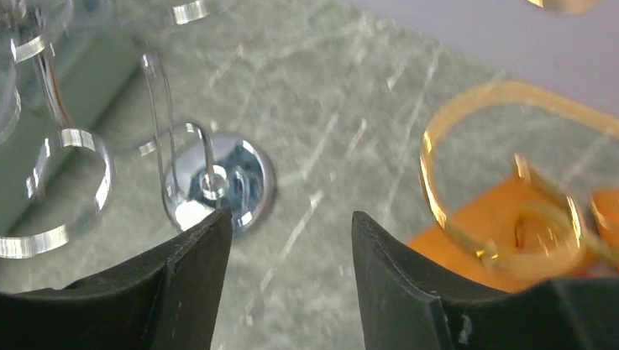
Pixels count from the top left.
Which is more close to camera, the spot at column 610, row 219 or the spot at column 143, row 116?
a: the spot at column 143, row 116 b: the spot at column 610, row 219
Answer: b
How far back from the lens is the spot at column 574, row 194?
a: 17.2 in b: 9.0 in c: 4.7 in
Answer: a
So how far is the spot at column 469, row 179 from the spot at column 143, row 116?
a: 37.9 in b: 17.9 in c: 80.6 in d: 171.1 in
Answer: b
